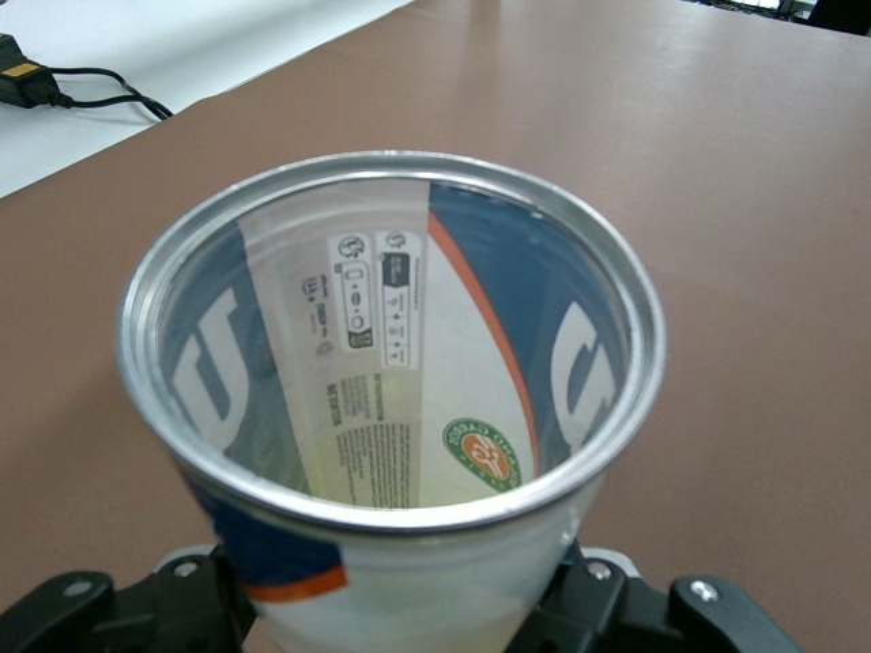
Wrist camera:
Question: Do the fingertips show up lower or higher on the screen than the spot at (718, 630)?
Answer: higher

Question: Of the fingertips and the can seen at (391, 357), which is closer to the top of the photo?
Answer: the can seen at (391, 357)

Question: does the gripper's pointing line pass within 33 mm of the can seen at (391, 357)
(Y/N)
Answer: N

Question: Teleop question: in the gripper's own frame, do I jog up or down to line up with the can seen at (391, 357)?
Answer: up

